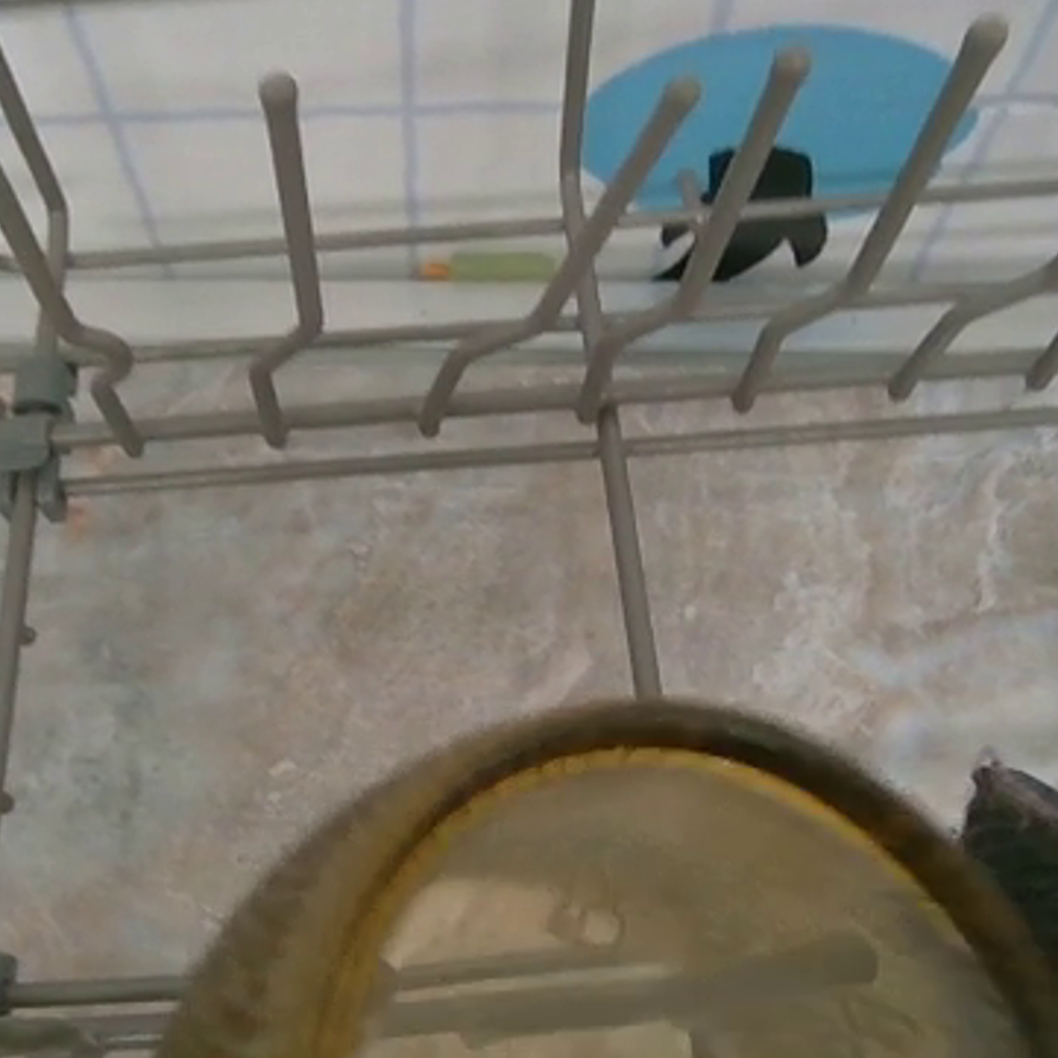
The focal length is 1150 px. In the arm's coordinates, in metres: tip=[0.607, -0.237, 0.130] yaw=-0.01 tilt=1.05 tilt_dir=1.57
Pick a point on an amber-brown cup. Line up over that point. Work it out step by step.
Amber-brown cup: pixel (637, 939)
Where the gripper would land: (414, 840)
Offset right in the picture ~ 0.017 m
Offset up in the picture ~ -0.009 m
Picture right, in the arm's axes = (cos(yaw), sin(yaw)) = (cos(-0.01), sin(-0.01)) = (1.000, -0.010)
Picture up, in the arm's axes = (-sin(yaw), cos(yaw)) = (0.010, 1.000)
Move = offset right * picture right + offset up * picture up = 0.017 * (1.000, -0.010) + (-0.009) * (0.010, 1.000) = (0.017, -0.009) m
Target = tip + move = (0.607, -0.237) + (0.017, -0.009) = (0.624, -0.246) m
Distance to move = sqrt(0.017**2 + (-0.009)**2) = 0.019 m
Lined up to begin with (within 0.02 m)? 0.019 < 0.02, so yes
